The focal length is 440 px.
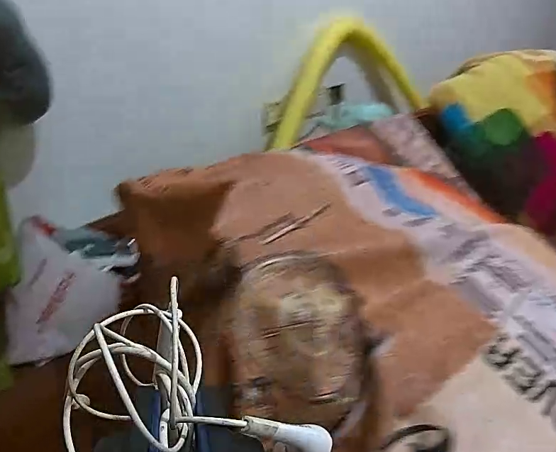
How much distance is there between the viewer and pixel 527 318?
0.388 meters

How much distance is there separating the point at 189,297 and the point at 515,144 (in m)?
0.603

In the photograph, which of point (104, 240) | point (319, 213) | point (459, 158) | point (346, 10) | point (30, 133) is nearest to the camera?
point (319, 213)

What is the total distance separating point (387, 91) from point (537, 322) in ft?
4.219

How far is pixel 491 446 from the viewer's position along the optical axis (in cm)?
28.2

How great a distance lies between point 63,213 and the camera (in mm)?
1087

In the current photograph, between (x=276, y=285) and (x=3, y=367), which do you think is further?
(x=3, y=367)

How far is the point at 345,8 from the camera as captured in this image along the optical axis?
1258 mm

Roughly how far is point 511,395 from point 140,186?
0.467m

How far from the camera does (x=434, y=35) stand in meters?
1.527

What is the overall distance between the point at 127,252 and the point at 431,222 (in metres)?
0.820

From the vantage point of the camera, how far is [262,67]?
121.1 centimetres

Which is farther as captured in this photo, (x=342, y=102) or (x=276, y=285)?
(x=342, y=102)

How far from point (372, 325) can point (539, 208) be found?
1.397ft

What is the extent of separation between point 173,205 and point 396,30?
1.272 m

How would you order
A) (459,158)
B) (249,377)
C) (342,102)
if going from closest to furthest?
(249,377) < (459,158) < (342,102)

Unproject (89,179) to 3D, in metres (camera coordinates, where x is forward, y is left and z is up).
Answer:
(1.085, 0.494, 0.136)

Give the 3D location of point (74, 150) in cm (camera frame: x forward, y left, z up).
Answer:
(102.0, 50.6, 20.8)

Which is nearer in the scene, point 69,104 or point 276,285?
point 276,285

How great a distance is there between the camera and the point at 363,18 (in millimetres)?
1314

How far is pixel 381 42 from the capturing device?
1.339m

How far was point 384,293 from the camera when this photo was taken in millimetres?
410

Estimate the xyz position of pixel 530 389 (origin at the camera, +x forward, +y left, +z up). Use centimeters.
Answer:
(32.1, -23.2, -12.8)
